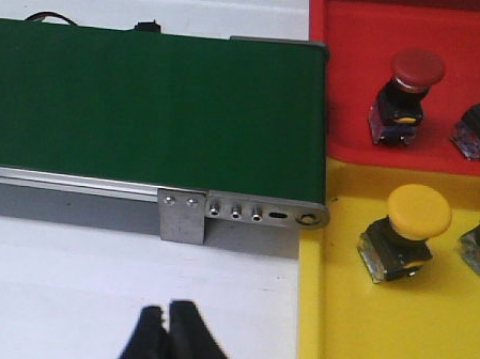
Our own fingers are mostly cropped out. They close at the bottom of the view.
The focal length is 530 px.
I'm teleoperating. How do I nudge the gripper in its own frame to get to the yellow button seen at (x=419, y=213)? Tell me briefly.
You'd move 15.0 cm right, 4.8 cm down and 20.1 cm forward.

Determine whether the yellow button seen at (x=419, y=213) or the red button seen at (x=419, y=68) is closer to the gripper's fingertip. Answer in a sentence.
From the fingertips, the nearer of the yellow button seen at (x=419, y=213) and the red button seen at (x=419, y=68) is the yellow button.

